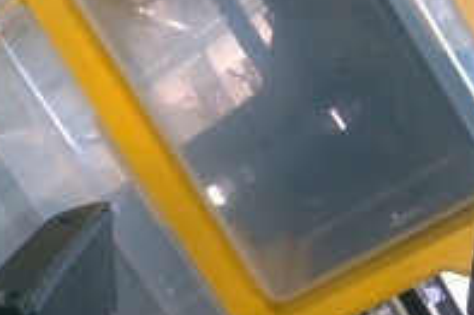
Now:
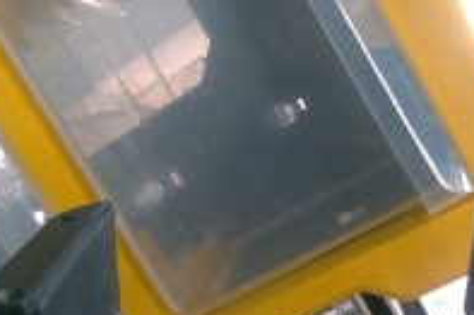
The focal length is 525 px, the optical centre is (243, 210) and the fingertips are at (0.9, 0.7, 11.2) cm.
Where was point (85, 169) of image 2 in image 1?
[186, 167]
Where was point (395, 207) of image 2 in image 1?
[473, 194]
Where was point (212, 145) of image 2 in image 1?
[277, 145]
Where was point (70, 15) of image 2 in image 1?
[155, 33]
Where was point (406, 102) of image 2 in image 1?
out of view
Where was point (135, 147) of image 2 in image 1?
[207, 148]
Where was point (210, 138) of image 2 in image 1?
[274, 140]
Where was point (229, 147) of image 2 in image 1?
[296, 147]
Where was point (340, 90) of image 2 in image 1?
[415, 91]
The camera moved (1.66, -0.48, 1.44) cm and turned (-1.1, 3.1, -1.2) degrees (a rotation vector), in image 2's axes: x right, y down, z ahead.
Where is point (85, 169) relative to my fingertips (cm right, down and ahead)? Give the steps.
In image 1: (186, 167)
Lens distortion: small
Corrected for the turn = (186, 167) rotated by (1.1, -3.1, 1.2) degrees = (158, 155)
Disparity in x = 158 − 85 = 73 px
Pixels from centre = 158 − 243 = -85 px
Depth = (focal length × move right − pixels from centre × move ahead) ÷ disparity = (525 × 1.66 − (-85) × 1.44) ÷ 73 = (871.5 − (-122.4)) ÷ 73 = 993.9 ÷ 73 = 13.6 cm
Right of the camera = (x − centre x) × depth ÷ focal length = (85 − 243) × 13.6 ÷ 525 = -4.1 cm
Down from the camera = (y − centre y) × depth ÷ focal length = (169 − 210) × 13.6 ÷ 525 = -1.1 cm
Offset = (right, down, depth) − fingertips = (-4.1, -1.1, 13.6) − (0.9, 0.7, 11.2) = (-5.0, -1.8, 2.4) cm
Would closing now pinch that exact spot? no
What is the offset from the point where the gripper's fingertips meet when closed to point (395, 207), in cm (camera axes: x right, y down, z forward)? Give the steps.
In image 1: (473, 194)
Lens distortion: small
Corrected for the turn = (473, 194) rotated by (1.1, -3.1, 1.2) degrees = (440, 189)
Disparity in x = 440 − 395 = 45 px
Pixels from centre = 440 − 243 = 197 px
Depth = (focal length × move right − pixels from centre × move ahead) ÷ disparity = (525 × 1.66 − 197 × 1.44) ÷ 45 = (871.5 − 283.68) ÷ 45 = 587.82 ÷ 45 = 13.1 cm
Right of the camera = (x − centre x) × depth ÷ focal length = (395 − 243) × 13.1 ÷ 525 = 3.8 cm
Down from the camera = (y − centre y) × depth ÷ focal length = (207 − 210) × 13.1 ÷ 525 = -0.1 cm
Offset = (right, down, depth) − fingertips = (3.8, -0.1, 13.1) − (0.9, 0.7, 11.2) = (2.9, -0.8, 1.9) cm
Would closing now pinch that exact spot? no
